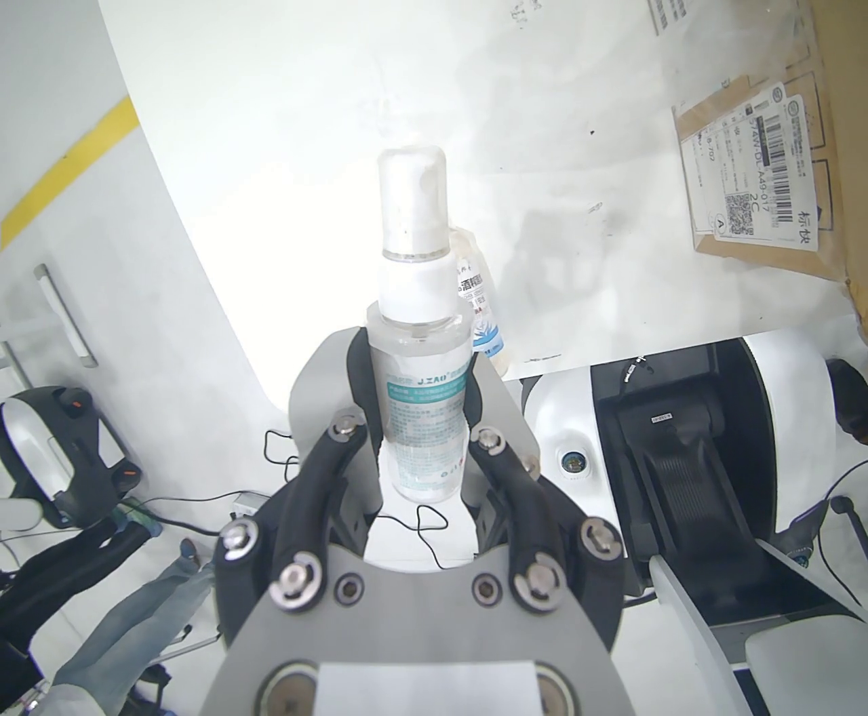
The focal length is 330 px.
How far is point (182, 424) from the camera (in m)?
1.406
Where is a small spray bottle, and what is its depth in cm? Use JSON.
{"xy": [420, 324], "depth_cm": 10.6}
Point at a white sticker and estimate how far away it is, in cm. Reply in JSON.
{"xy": [748, 170], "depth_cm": 18.9}
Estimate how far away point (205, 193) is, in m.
0.356
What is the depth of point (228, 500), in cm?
150.6
